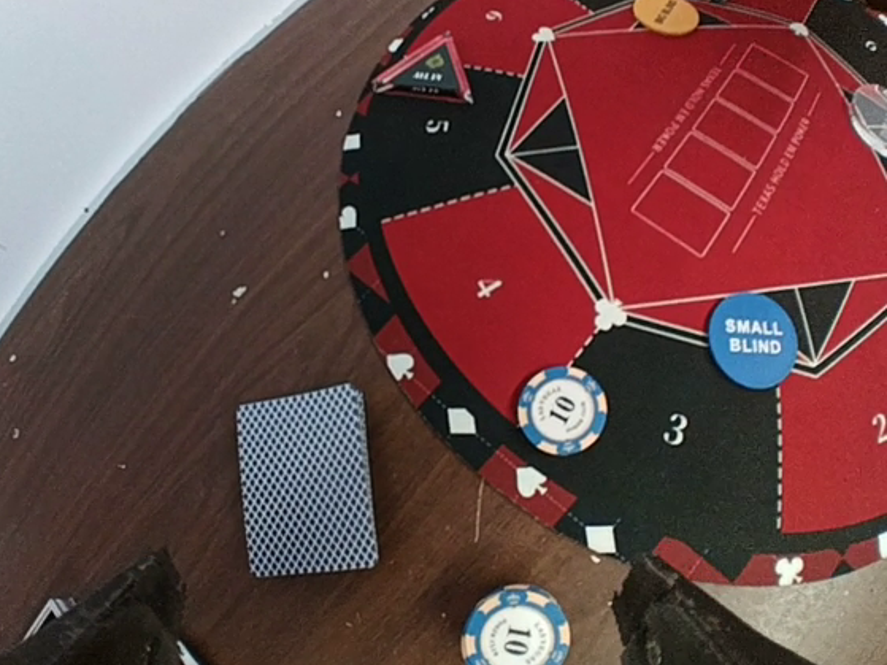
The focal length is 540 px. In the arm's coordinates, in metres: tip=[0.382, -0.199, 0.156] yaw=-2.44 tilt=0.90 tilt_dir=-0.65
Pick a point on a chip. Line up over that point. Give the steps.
Chip: at (514, 637)
Spot straight below the gripper: (484, 569)
Gap right in the picture ≈ 0.015 m
Gap up in the picture ≈ -0.027 m
Picture right, in the arm's axes = (cos(yaw), sin(yaw)) = (cos(-2.44), sin(-2.44)) = (-0.764, -0.645)
Picture up, in the arm's axes = (-sin(yaw), cos(yaw)) = (0.645, -0.764)
Move = gap right * picture right + gap up * picture up = 0.015 * (-0.764, -0.645) + (-0.027) * (0.645, -0.764) = (-0.029, 0.011) m
New position = tip + move = (0.382, -0.199) + (-0.029, 0.011) = (0.353, -0.188) m
Length of the move = sqrt((-0.029)^2 + 0.011^2) = 0.031 m
Lined up to begin with (within 0.02 m)? 0.031 >= 0.02, so no
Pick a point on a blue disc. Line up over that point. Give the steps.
Blue disc: at (754, 340)
Spot straight below the gripper: (484, 569)
Gap right in the picture ≈ 0.139 m
Gap up in the picture ≈ 0.091 m
Picture right, in the arm's axes = (cos(yaw), sin(yaw)) = (cos(-2.44), sin(-2.44)) = (-0.764, -0.645)
Picture up, in the arm's axes = (-sin(yaw), cos(yaw)) = (0.645, -0.764)
Move = gap right * picture right + gap up * picture up = 0.139 * (-0.764, -0.645) + 0.091 * (0.645, -0.764) = (-0.048, -0.159) m
New position = tip + move = (0.382, -0.199) + (-0.048, -0.159) = (0.334, -0.358) m
Length of the move = sqrt((-0.048)^2 + (-0.159)^2) = 0.166 m
Lined up to begin with (within 0.02 m)? 0.166 >= 0.02, so no
